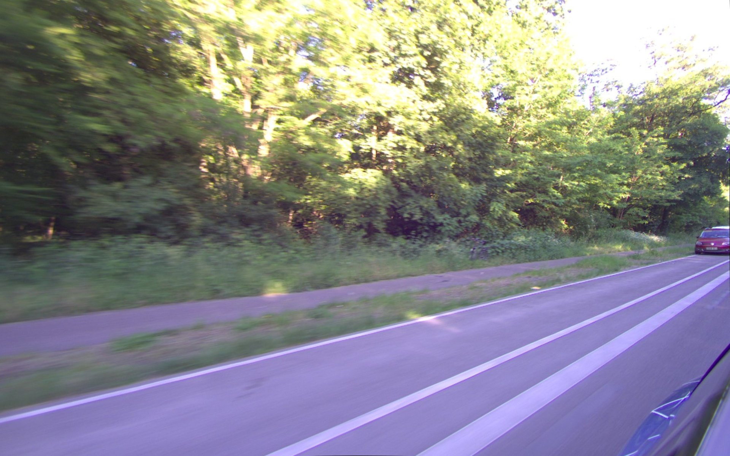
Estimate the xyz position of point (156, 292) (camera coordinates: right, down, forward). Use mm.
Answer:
(-3971, 1301, 7370)

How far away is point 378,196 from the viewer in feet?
47.3

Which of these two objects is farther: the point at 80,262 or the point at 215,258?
the point at 215,258

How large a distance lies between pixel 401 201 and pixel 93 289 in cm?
1106

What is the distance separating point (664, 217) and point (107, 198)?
56111 millimetres

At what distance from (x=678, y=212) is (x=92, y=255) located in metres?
55.7

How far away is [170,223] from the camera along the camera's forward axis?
10101 millimetres

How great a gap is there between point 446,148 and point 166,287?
12200 millimetres

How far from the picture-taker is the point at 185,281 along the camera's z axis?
784cm

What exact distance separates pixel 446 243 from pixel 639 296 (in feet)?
24.3

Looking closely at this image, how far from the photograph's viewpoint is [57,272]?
24.3ft

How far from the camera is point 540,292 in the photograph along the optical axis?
28.6ft

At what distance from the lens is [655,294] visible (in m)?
8.37

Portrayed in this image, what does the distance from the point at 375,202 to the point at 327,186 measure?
2.29 m

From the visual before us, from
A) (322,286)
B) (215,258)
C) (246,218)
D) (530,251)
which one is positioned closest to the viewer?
(215,258)

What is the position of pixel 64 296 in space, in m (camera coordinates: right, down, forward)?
(-5.17, 1.23, 6.59)

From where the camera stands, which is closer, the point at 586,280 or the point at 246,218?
the point at 586,280

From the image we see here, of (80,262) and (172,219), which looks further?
(172,219)

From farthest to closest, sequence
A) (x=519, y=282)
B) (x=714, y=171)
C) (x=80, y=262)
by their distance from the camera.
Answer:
(x=714, y=171) → (x=519, y=282) → (x=80, y=262)

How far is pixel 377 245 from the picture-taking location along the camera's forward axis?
15212 mm

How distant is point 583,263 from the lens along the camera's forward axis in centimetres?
1527

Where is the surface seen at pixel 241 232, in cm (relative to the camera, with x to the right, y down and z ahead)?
(-358, 25, 1139)

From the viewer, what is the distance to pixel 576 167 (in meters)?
22.0
